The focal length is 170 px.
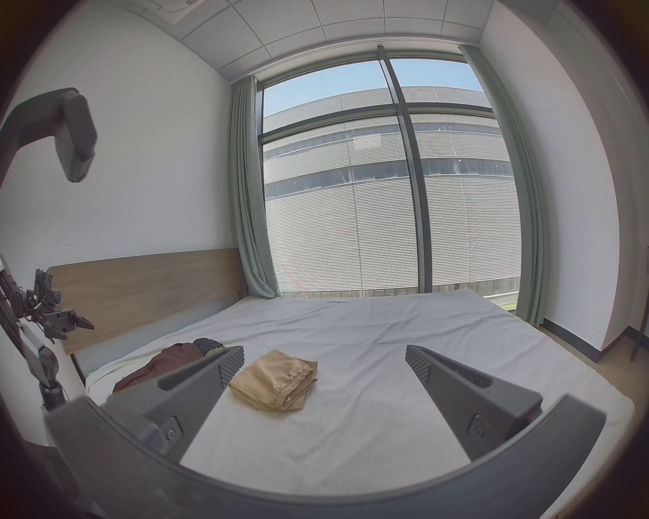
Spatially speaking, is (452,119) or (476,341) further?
(452,119)

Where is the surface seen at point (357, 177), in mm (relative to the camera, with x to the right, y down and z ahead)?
(295, -718, 1423)

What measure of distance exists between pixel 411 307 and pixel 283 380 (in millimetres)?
864

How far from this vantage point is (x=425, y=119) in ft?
3.84

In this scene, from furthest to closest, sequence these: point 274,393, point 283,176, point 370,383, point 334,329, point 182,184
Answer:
point 283,176 > point 182,184 > point 334,329 > point 370,383 > point 274,393

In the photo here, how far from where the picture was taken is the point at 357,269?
1.49 meters

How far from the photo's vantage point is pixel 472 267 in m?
1.15

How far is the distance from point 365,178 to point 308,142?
0.67 metres

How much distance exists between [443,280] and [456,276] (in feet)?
0.37

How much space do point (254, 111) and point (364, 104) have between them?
1.13 metres

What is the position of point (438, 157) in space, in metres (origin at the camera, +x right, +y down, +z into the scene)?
(0.947, -0.841, 1.158)

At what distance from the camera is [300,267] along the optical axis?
5.164ft

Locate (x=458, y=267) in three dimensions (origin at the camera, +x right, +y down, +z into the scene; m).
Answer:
(1.078, 0.056, 1.185)

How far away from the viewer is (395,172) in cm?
134.9

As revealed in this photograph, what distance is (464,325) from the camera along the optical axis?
665 mm

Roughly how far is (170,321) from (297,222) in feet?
4.09

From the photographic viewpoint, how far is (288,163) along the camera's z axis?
1.55m

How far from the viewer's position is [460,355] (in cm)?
48.0

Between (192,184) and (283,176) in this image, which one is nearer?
(192,184)

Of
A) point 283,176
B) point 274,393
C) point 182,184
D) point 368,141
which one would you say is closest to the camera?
point 274,393

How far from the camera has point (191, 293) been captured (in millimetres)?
1036

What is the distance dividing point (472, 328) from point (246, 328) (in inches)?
45.64

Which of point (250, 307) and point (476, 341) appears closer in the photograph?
point (476, 341)
